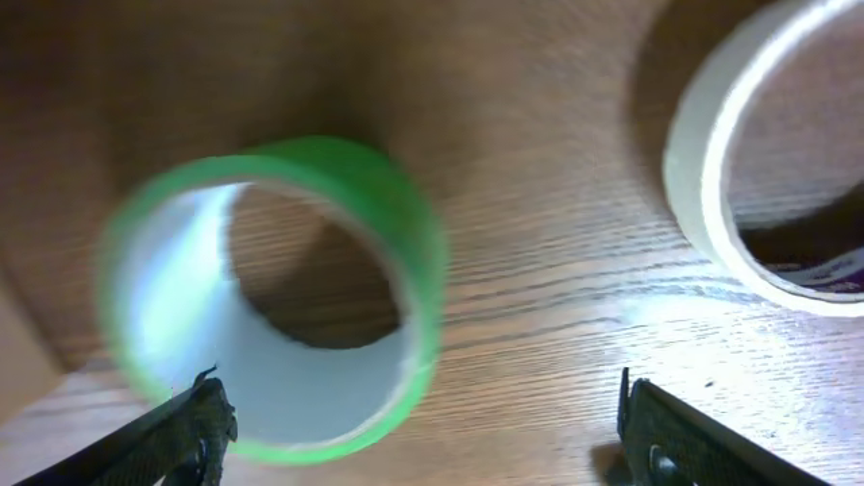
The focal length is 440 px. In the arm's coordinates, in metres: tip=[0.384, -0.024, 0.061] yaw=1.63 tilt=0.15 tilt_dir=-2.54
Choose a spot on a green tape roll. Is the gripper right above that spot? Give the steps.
Green tape roll: pixel (321, 400)
Going straight down, the gripper lands at: (433, 352)
Gap right in the picture ≈ -0.038 m
Gap up in the picture ≈ -0.033 m
Picture right, in the arm's axes = (cos(yaw), sin(yaw)) = (cos(1.63), sin(1.63)) = (-0.059, 0.998)
Picture up, in the arm's axes = (-sin(yaw), cos(yaw)) = (-0.998, -0.059)
Move = gap right × picture right + gap up × picture up = -0.038 × (-0.059, 0.998) + (-0.033) × (-0.998, -0.059) = (0.035, -0.036) m
Target = tip + move = (0.384, -0.024) + (0.035, -0.036) = (0.419, -0.060) m
Distance to move = √(0.035² + (-0.036)²) = 0.050 m
Lined up (within 0.02 m)? 0.050 ≥ 0.02, so no
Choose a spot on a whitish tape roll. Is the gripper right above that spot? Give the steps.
Whitish tape roll: pixel (772, 34)
Going straight down, the gripper lands at: (433, 352)
Gap right in the picture ≈ 0.085 m
Gap up in the picture ≈ 0.079 m
Picture right, in the arm's axes = (cos(yaw), sin(yaw)) = (cos(1.63), sin(1.63)) = (-0.059, 0.998)
Picture up, in the arm's axes = (-sin(yaw), cos(yaw)) = (-0.998, -0.059)
Move = gap right × picture right + gap up × picture up = 0.085 × (-0.059, 0.998) + 0.079 × (-0.998, -0.059) = (-0.084, 0.080) m
Target = tip + move = (0.384, -0.024) + (-0.084, 0.080) = (0.300, 0.056) m
Distance to move = √((-0.084)² + 0.080²) = 0.116 m
Lined up (within 0.02 m)? 0.116 ≥ 0.02, so no
